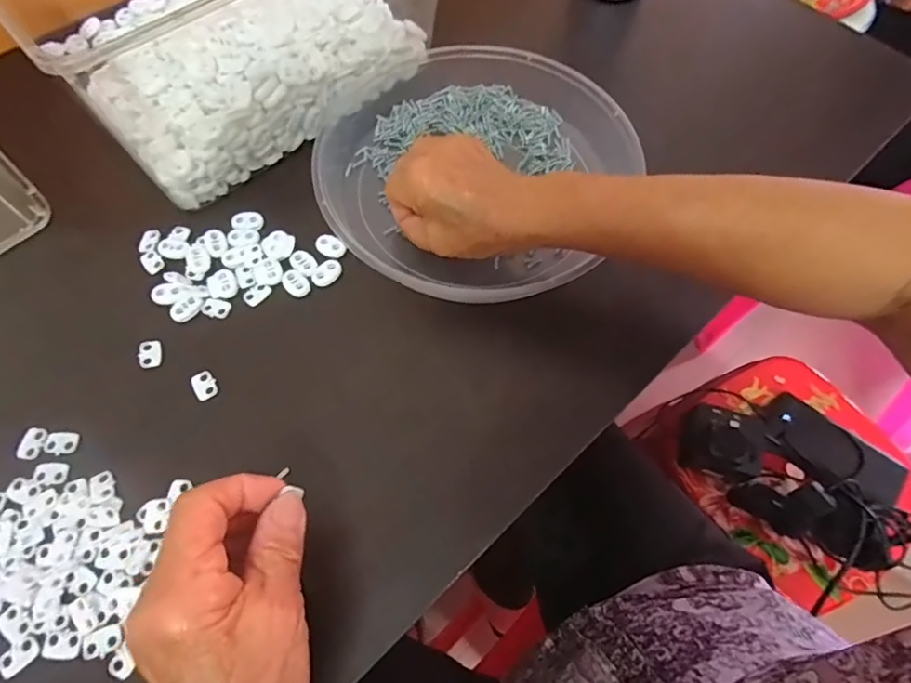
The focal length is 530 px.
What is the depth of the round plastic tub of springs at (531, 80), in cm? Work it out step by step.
Opposite edges: (311, 172), (645, 172)
Actual size ≈ 25.8 cm
Size in pixels = 645 − 311 = 334 px
Distance from the camera = focal length × actual size / size in pixels = 530 × 25.8 / 334 = 40.9 cm
